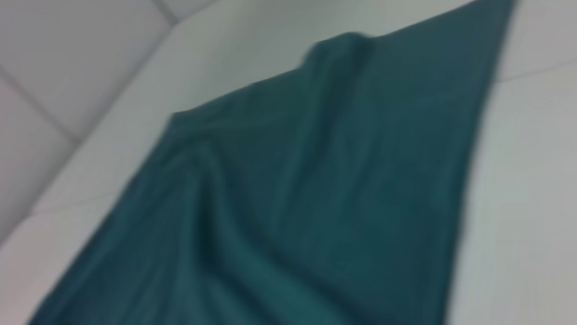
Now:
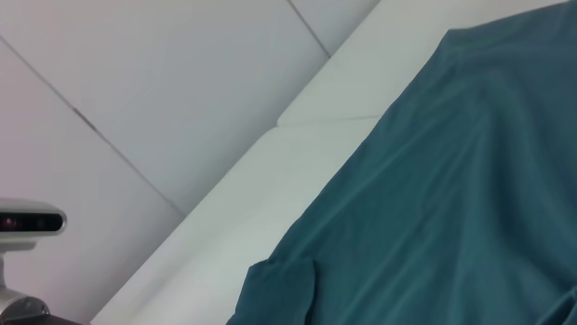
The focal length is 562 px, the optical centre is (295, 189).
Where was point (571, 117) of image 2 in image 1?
[250, 171]
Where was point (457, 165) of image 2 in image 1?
[177, 219]
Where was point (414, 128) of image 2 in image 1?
[147, 195]
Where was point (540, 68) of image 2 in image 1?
[233, 137]
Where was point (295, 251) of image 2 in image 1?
[46, 322]
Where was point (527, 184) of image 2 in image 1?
[221, 224]
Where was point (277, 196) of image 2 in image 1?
[31, 278]
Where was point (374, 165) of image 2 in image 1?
[115, 232]
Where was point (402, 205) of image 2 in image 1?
[137, 260]
